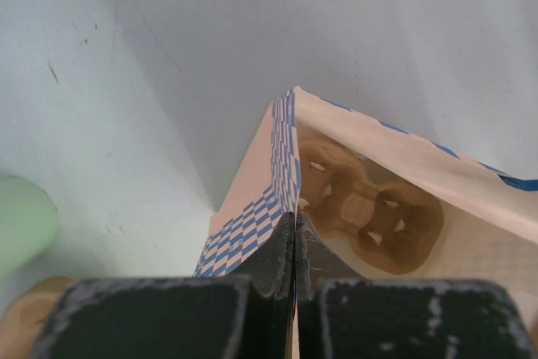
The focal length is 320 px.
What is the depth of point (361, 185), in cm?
36.5
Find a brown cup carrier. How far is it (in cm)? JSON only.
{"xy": [386, 215], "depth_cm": 37.6}
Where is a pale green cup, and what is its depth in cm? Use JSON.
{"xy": [19, 211], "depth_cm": 31.4}
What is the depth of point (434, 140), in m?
0.415
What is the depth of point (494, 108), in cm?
41.9
